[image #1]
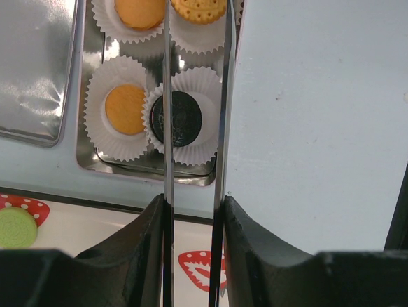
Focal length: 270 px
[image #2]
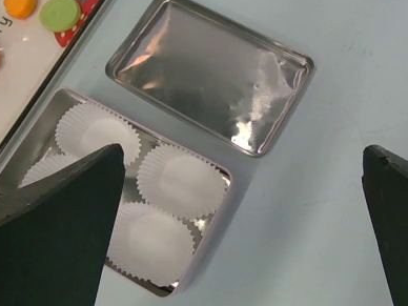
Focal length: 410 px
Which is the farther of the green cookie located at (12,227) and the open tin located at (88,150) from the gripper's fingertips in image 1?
The green cookie
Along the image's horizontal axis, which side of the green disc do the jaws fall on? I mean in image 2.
Right
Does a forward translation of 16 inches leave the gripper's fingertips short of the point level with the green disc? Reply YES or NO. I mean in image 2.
NO
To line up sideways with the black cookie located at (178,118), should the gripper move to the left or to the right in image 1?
Left
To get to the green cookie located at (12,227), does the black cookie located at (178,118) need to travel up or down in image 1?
Down
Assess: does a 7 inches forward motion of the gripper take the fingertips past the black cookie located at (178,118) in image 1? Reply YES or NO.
YES
